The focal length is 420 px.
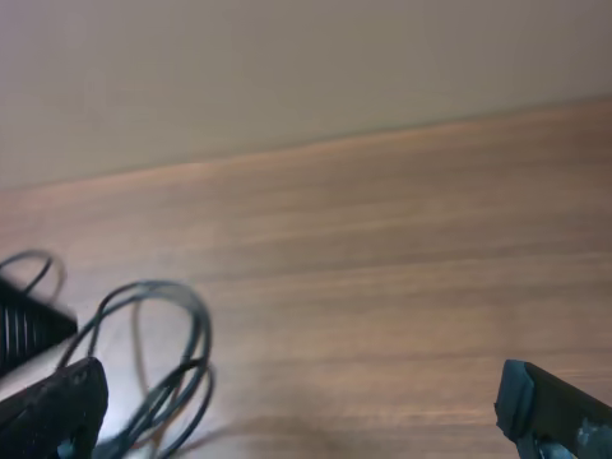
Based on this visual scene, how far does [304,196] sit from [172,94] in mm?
225

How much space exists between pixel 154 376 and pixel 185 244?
16.7 cm

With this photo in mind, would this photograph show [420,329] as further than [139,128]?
No

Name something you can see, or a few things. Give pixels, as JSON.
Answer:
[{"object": "cables", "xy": [202, 335]}]

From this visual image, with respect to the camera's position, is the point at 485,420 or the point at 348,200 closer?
the point at 485,420

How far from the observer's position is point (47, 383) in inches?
2.99

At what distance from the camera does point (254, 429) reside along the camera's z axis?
33.0 cm

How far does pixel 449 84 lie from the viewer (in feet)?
1.703

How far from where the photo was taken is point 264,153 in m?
0.597

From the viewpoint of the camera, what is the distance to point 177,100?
551 millimetres

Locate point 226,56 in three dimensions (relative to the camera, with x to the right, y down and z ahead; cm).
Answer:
(-9.8, -21.2, 50.6)

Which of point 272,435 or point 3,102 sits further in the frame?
point 3,102

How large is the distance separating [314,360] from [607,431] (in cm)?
31.0

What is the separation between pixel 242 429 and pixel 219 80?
0.407 meters

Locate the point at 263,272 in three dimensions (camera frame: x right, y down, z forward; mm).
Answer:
(-45, 45, 442)

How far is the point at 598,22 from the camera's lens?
45.7 centimetres

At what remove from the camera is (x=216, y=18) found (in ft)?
1.556

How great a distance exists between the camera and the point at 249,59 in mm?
507
